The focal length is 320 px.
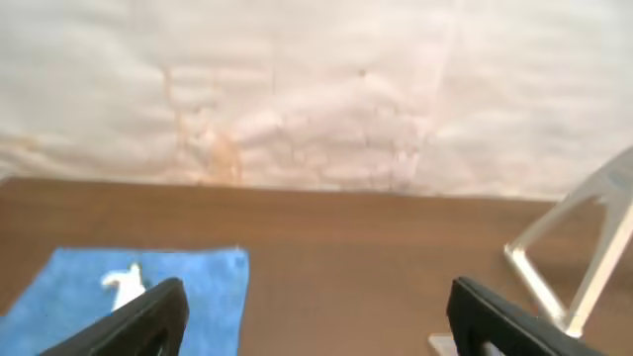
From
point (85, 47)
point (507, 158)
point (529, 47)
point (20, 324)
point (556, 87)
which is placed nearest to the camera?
point (20, 324)

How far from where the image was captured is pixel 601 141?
659 mm

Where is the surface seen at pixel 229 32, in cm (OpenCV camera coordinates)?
(-12.5, -23.2, 50.4)

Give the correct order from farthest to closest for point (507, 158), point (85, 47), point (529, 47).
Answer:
point (507, 158), point (529, 47), point (85, 47)

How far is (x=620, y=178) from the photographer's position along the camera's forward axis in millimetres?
387

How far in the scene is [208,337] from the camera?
39.7cm

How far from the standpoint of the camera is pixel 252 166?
63.6cm

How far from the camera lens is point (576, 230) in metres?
0.65

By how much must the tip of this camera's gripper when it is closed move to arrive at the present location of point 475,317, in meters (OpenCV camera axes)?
(0.039, -0.003, -0.021)

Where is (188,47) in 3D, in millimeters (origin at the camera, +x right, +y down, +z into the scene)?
(-194, -210, 511)

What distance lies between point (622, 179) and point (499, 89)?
0.857ft

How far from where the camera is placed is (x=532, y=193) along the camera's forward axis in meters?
0.72

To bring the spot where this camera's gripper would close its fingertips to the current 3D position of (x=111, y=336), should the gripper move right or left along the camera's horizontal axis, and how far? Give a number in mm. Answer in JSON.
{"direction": "left", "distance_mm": 43}

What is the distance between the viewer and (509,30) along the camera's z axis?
1.742 ft

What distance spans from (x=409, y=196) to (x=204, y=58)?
0.48 m

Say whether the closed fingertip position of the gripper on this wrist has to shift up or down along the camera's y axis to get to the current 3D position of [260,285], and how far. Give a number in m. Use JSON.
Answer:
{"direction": "down", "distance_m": 0.121}

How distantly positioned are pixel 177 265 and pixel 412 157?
1.552 ft

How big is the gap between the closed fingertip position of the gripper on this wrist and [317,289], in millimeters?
402

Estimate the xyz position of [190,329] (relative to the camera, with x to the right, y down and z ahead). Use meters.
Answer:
(-0.150, 0.191, 0.403)

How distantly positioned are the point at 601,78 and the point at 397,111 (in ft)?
1.26

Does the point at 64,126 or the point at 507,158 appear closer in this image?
the point at 64,126

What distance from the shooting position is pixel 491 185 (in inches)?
27.61

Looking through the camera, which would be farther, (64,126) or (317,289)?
(64,126)

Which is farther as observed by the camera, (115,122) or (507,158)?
(507,158)

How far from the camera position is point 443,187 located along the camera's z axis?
695 millimetres

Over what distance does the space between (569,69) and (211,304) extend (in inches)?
28.35

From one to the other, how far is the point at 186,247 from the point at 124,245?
96 millimetres
